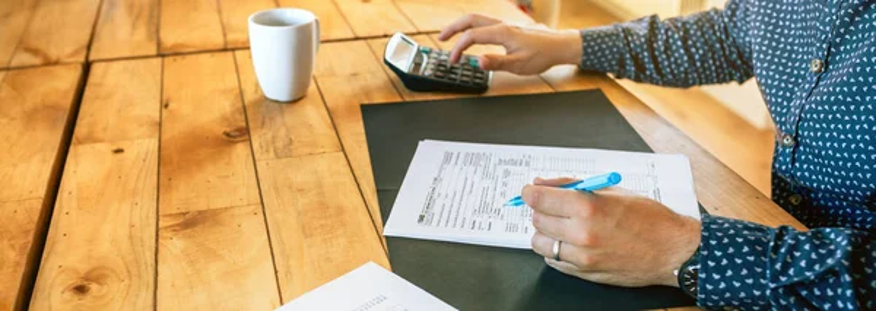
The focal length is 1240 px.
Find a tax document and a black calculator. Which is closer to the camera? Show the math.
Tax document: at (501, 175), depth: about 120.0 cm
Black calculator: at (434, 67), depth: about 143.2 cm
Depths: 120.0 < 143.2
Answer: tax document
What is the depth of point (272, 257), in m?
1.075
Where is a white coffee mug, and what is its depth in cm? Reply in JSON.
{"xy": [283, 51], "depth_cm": 135.1}
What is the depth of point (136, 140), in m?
1.283
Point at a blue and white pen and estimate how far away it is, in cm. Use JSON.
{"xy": [581, 186], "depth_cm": 107.9}
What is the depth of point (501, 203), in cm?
115.1
